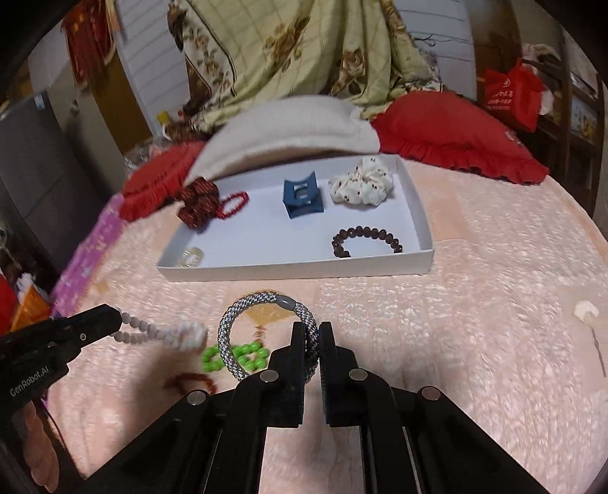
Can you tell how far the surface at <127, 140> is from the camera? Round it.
98cm
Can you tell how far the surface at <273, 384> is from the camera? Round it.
7cm
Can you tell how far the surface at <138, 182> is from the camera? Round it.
48cm
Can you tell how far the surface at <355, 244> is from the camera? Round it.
26cm
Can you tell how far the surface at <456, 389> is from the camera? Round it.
14cm
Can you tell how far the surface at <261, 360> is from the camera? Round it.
19cm
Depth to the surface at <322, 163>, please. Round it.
35cm
